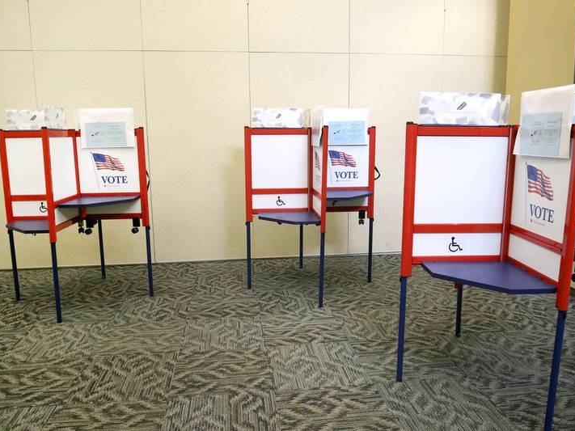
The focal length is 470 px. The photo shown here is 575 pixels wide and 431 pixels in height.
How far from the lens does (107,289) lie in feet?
12.8

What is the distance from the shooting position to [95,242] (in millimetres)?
4539

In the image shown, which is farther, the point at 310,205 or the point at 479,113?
the point at 310,205

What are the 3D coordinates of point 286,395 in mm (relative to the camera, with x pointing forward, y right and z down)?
(2274, -4, 866)

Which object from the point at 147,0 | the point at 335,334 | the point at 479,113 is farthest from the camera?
the point at 147,0

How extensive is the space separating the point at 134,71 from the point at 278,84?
4.35 feet

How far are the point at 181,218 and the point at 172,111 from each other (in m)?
1.02

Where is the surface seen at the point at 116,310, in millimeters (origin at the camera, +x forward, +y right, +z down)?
(3429, -1233, 684)

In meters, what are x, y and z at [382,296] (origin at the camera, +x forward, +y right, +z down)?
(3.64, 0.73, 0.63)

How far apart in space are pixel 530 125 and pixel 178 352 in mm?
2178

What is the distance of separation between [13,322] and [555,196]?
3.34 meters

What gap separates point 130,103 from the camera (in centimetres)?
437

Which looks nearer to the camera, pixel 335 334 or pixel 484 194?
pixel 484 194

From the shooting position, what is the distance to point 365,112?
3577 mm

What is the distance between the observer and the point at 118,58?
431cm

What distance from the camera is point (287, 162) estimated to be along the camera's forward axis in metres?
3.73

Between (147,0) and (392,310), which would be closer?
(392,310)

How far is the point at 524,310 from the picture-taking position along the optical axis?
331 cm

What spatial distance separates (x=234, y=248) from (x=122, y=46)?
2129 millimetres

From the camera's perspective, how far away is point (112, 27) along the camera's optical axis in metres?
4.26

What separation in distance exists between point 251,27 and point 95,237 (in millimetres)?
2478

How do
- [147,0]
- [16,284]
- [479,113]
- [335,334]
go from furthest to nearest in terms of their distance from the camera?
[147,0] > [16,284] > [335,334] > [479,113]

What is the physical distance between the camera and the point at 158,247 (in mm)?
4592
